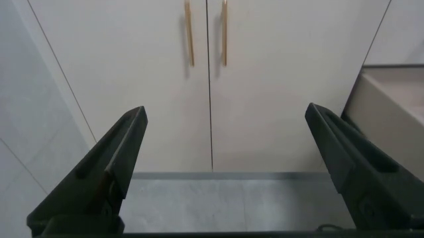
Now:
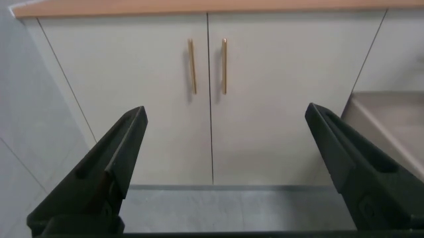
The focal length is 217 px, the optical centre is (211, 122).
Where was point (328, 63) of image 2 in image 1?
[338, 30]
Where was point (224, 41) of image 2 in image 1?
[224, 3]
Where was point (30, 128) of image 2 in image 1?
[12, 101]
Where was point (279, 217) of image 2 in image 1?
[283, 208]
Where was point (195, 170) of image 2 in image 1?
[194, 155]
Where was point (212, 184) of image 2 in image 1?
[211, 171]
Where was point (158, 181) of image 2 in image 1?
[155, 168]
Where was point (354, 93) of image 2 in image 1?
[364, 68]
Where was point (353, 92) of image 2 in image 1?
[363, 66]
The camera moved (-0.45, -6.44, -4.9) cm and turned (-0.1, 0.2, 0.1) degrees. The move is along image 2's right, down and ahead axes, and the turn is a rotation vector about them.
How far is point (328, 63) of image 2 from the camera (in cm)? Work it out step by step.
Same point in image 1: (338, 30)
Lens distortion: small
Without the rotation = (338, 30) rotated by (0.1, -0.2, -0.1) degrees = (337, 30)
Shift in y = 30 - 63 = -33 px
Pixels from centre = 30 - 122 = -92 px
Depth = (focal length * move down - pixels from centre * move ahead) / shift = (217 * (-6.44) - (-92) * (-4.9)) / (-33) = (-1397.48 - 450.8) / (-33) = -1848.28 / (-33) = 56.0 cm
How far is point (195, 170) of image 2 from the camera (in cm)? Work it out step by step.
Same point in image 1: (194, 155)
Lens distortion: small
Without the rotation = (194, 155) rotated by (0.1, -0.2, -0.1) degrees = (193, 155)
Shift in y = 155 - 170 = -15 px
Pixels from centre = 155 - 122 = 33 px
Depth = (focal length * move down - pixels from centre * move ahead) / shift = (217 * (-6.44) - 33 * (-4.9)) / (-15) = (-1397.48 - (-161.7)) / (-15) = -1235.78 / (-15) = 82.4 cm
